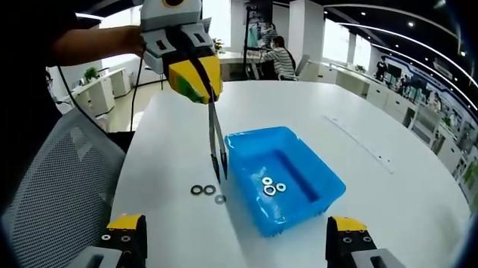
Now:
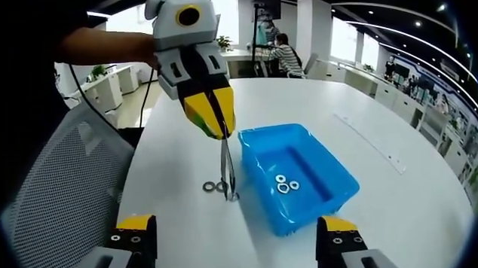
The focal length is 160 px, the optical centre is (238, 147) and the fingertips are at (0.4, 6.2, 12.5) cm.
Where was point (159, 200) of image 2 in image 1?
[148, 203]
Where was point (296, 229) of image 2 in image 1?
[282, 231]
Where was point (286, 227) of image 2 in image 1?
[273, 229]
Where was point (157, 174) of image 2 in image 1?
[147, 178]
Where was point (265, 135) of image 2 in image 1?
[252, 139]
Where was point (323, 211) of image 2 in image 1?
[310, 212]
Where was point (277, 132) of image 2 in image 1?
[264, 135]
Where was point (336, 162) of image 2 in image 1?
[323, 164]
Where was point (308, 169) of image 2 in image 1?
[295, 171]
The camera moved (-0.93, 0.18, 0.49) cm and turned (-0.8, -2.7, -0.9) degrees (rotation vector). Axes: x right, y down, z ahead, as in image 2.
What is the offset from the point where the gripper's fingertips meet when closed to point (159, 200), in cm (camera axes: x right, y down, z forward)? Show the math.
Same point in image 1: (148, 203)
Lens distortion: too large to triangulate
Estimated depth ~ 20.6 cm
Right of the camera ~ -11.7 cm
Down from the camera ~ 7.9 cm
From the fingertips = (right, down, depth) - fingertips = (-11.7, 7.9, 20.6) - (0.4, 6.2, 12.5) = (-12.1, 1.7, 8.1) cm
Between the fingers? no
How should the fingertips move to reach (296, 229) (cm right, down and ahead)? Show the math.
Same point in image 1: (282, 231)
Lens distortion: too large to triangulate
Estimated depth ~ 16.6 cm
Right of the camera ~ 7.0 cm
Down from the camera ~ 10.1 cm
From the fingertips = (right, down, depth) - fingertips = (7.0, 10.1, 16.6) - (0.4, 6.2, 12.5) = (6.6, 3.9, 4.1) cm
Between the fingers? no
